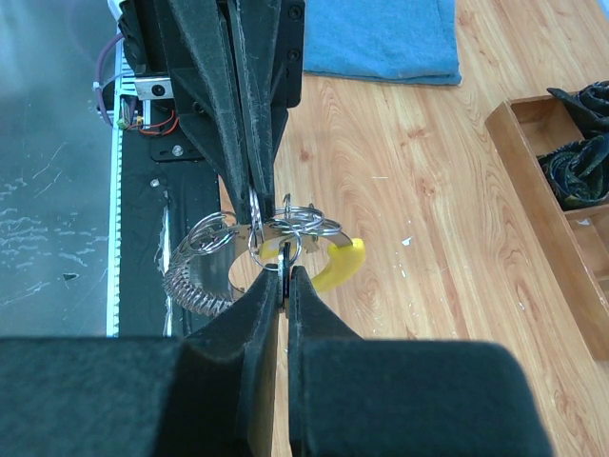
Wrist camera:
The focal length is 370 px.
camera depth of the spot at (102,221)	44 cm
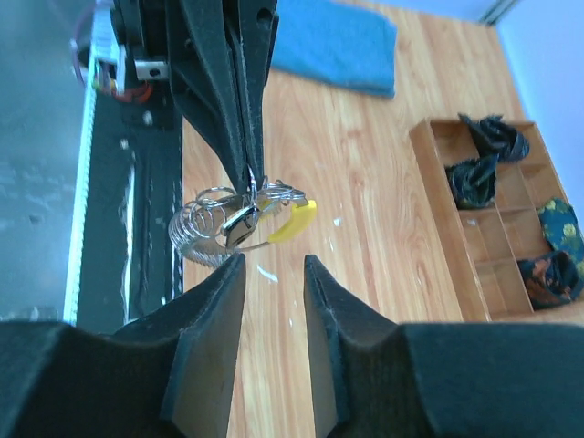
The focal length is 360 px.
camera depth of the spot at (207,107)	19 cm
